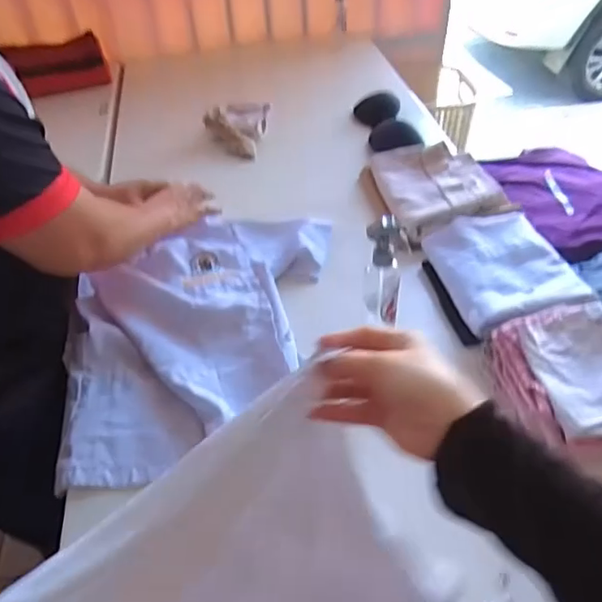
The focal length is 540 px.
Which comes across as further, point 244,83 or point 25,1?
point 244,83

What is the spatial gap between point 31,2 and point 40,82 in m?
0.42

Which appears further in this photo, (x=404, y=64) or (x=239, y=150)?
(x=404, y=64)

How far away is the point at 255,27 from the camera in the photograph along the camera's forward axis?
1720 mm

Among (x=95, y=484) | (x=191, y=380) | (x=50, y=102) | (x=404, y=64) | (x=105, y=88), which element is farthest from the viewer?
(x=404, y=64)

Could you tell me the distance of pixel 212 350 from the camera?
788mm

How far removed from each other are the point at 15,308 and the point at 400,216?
2.017ft

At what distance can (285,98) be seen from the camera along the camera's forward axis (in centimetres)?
185.1

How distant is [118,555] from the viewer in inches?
14.54

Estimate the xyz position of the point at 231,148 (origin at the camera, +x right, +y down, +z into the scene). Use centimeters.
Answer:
(-15.4, -34.0, 120.1)

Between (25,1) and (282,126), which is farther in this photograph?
(25,1)

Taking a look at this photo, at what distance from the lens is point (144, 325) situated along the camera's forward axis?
80.4 cm

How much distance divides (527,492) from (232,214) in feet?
3.28

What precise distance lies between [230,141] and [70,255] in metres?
0.69

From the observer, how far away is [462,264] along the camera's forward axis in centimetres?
82.9

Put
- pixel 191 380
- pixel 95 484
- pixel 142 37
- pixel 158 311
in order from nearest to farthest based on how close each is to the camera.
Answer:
1. pixel 95 484
2. pixel 191 380
3. pixel 158 311
4. pixel 142 37

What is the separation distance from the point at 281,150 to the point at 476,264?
0.59 metres

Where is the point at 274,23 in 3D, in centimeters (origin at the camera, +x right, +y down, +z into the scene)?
(-8.4, -88.3, 171.6)

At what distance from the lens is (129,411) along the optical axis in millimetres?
721

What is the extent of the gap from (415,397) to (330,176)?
37.89 inches

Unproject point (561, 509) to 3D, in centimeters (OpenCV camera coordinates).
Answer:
(13.4, 10.7, 27.8)

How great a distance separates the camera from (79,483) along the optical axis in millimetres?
651

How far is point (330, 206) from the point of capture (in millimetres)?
1228
